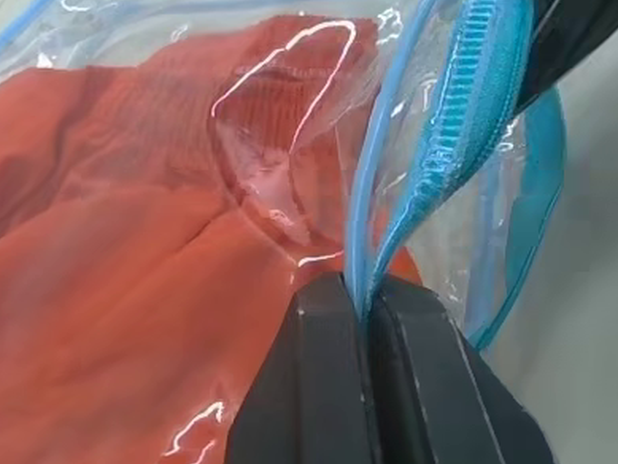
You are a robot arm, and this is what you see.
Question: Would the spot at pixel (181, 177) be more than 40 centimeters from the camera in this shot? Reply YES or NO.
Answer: NO.

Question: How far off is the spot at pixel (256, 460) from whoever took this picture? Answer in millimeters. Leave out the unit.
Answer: 60

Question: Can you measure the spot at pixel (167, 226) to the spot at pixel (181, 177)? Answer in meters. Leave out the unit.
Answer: 0.015

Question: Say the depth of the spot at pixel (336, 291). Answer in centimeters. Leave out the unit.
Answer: 8.1

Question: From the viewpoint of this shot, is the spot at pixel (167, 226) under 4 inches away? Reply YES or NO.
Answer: NO.

